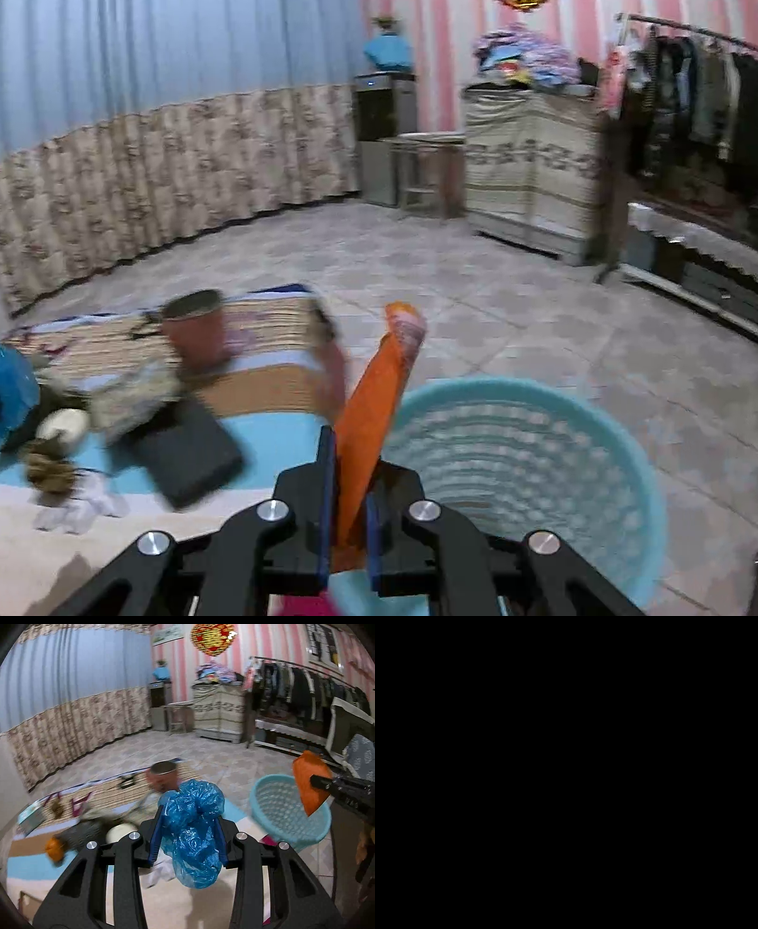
Input: If I drew a straight line from the light blue perforated basket at (x=566, y=444) to the brown cup at (x=194, y=325), how long would it be?
[a] 722 mm [b] 370 mm
Output: [b] 370 mm
Input: Is it the brown cup at (x=194, y=325) or the light blue perforated basket at (x=566, y=444) that's farther from the camera?
[a] the light blue perforated basket [b] the brown cup
Output: [b] the brown cup
Input: Which is at less depth: the dark flat case at (x=190, y=457) or the striped mat at (x=256, y=388)?
[a] the striped mat [b] the dark flat case
Output: [b] the dark flat case
Input: Please tell me the depth of the spot at pixel (x=237, y=100) as seen from the camera.
[a] 1297 mm [b] 3880 mm [c] 2243 mm
Output: [c] 2243 mm
